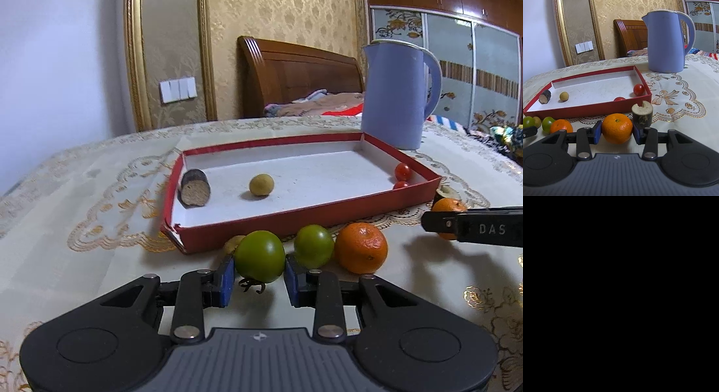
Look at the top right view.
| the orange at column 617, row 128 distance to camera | 11.7 centimetres |
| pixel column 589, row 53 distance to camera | 102.4 centimetres |
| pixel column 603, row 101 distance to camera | 26.5 centimetres |
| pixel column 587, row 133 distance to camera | 9.4 centimetres |
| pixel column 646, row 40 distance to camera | 133.0 centimetres |
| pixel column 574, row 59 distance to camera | 94.9 centimetres |
